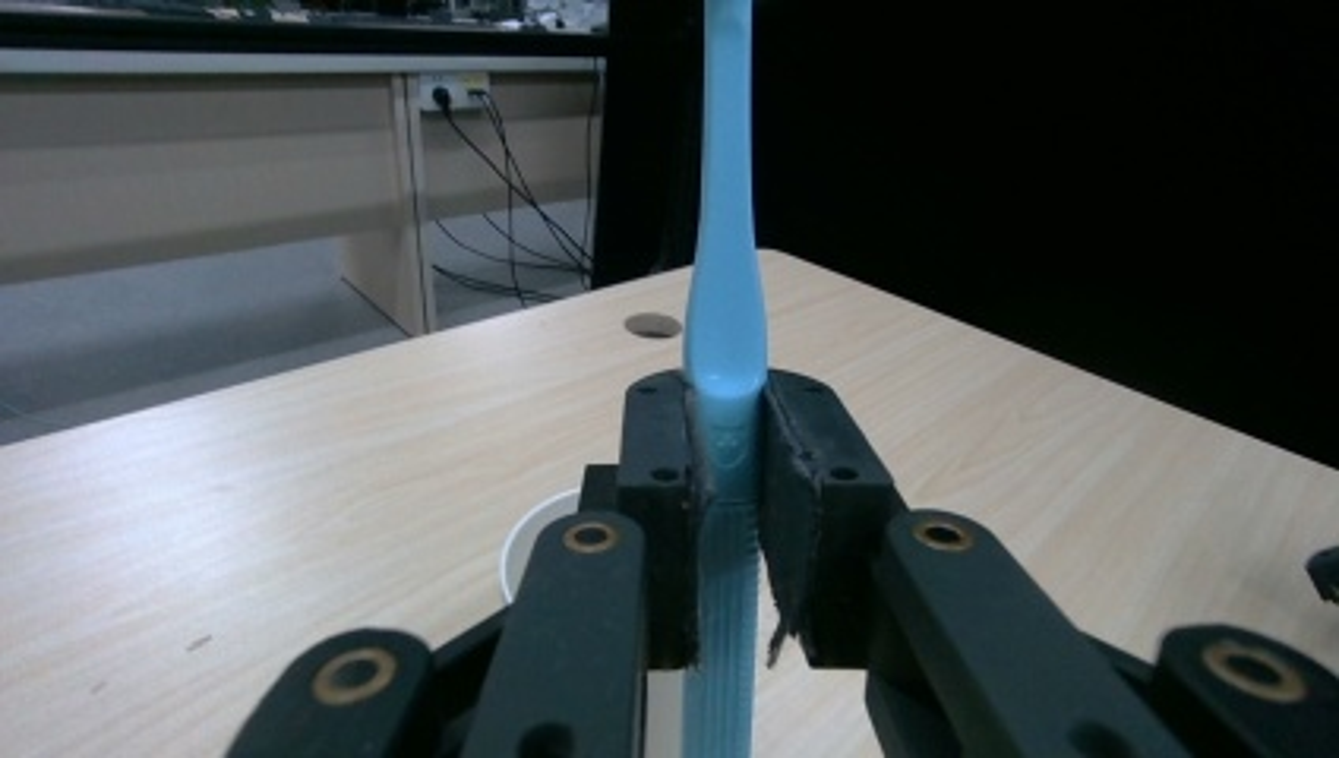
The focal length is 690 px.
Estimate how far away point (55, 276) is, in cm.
119.1
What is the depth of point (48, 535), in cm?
31.5
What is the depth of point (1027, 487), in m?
0.425
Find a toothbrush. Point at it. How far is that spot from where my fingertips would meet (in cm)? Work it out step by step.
Where the fingertips would meet: pixel (728, 424), depth ~ 11.4 cm
Toothbrush: pixel (727, 317), depth ~ 9.1 cm
Ahead = object depth - fingertip depth = 9.1 - 11.4 = -2.3 cm
Right of the fingertips ~ -0.2 cm
Down from the fingertips ~ -1.6 cm
Straight-line distance = sqrt(ahead**2 + right**2 + down**2) = sqrt((-2.3)**2 + (-0.2)**2 + (-1.6)**2) = 2.8 cm
